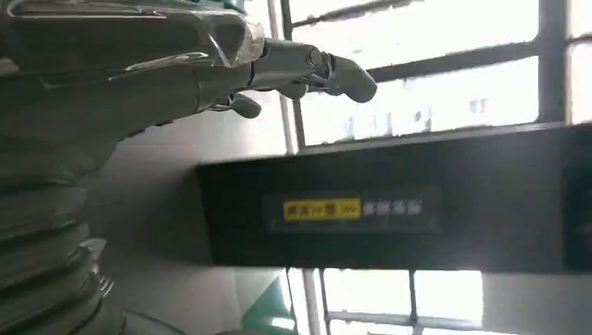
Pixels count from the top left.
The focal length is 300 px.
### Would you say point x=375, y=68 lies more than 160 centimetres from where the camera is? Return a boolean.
True

